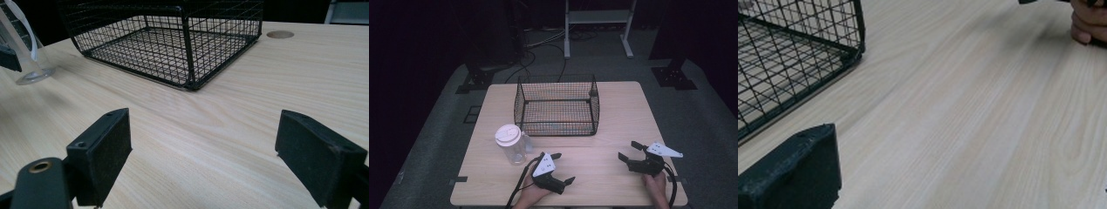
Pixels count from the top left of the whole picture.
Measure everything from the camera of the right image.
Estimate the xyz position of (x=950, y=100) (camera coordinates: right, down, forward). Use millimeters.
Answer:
(23, -3, 233)

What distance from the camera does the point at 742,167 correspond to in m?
0.191

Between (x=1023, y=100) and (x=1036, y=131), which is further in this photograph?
(x=1023, y=100)

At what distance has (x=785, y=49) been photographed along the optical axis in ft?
1.014

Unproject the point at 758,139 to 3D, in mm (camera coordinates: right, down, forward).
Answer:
(-113, 24, 210)

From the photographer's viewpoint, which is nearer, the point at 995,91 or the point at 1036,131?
the point at 1036,131

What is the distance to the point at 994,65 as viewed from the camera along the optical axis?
0.893ft

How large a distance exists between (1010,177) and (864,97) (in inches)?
5.26

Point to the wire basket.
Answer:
(753, 56)

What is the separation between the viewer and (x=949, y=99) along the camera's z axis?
0.235 meters

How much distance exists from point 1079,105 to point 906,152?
141 mm

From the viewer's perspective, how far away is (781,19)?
37.7 centimetres

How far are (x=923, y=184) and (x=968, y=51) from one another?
0.168 m

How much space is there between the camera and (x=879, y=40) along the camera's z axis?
12.72 inches

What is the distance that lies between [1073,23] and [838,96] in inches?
9.99

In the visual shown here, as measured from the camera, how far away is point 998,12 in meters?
0.374

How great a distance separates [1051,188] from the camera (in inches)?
6.37
